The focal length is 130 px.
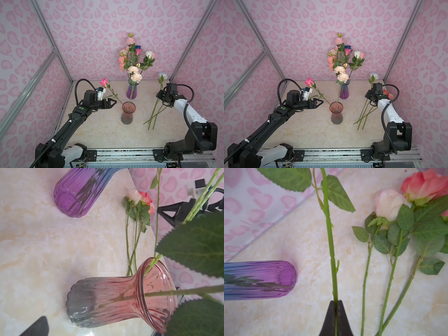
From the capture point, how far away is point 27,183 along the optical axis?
330 millimetres

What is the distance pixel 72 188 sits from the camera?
0.325m

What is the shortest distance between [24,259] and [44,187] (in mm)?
193

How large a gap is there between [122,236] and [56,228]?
0.860 feet

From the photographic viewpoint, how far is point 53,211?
0.357 metres

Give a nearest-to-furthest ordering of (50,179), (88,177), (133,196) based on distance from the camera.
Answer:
1. (88,177)
2. (50,179)
3. (133,196)

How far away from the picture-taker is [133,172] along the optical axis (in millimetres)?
791

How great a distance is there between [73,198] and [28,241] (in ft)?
0.458

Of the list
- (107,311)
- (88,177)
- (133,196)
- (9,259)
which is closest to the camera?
(107,311)

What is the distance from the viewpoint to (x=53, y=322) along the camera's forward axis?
28.7 centimetres

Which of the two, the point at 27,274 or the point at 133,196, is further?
the point at 133,196

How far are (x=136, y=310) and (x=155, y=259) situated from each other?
7.4cm

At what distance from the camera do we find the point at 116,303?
0.227m

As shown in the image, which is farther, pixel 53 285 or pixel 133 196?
pixel 133 196

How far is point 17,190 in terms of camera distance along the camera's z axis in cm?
30.9

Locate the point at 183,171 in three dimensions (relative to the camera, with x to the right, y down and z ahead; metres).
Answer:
(0.346, -0.363, 0.638)

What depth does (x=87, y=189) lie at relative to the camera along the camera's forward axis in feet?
1.044

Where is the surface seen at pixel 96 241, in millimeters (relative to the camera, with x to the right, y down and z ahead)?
(-50, -31, 431)

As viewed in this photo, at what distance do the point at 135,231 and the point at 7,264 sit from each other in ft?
1.554

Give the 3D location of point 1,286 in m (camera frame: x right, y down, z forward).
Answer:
(-0.199, 0.058, 0.246)

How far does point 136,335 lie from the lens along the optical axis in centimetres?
43.9

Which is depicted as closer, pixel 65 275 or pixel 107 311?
pixel 107 311

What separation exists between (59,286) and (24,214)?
174 millimetres
